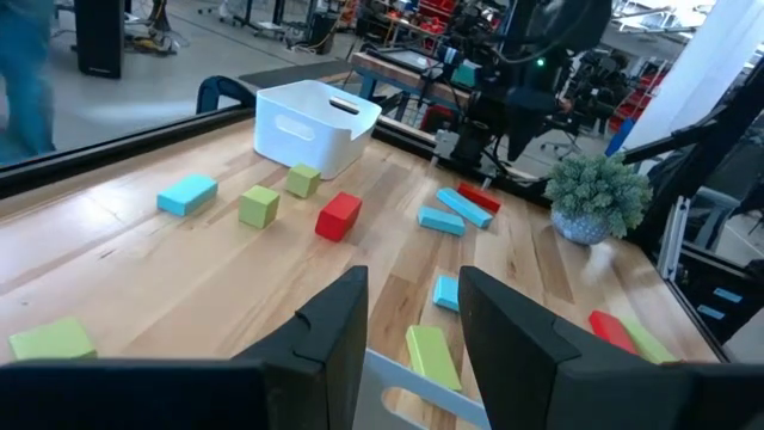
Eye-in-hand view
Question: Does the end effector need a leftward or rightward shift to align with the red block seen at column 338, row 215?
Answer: left

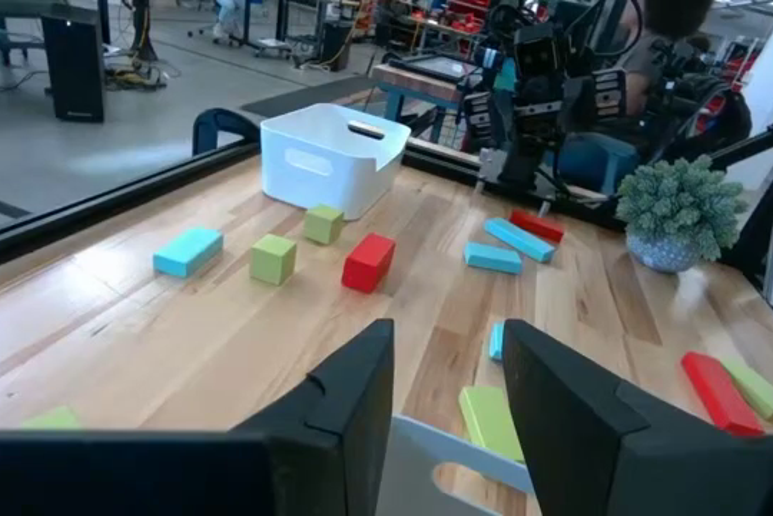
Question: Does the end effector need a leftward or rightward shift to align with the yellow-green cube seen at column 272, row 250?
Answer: left

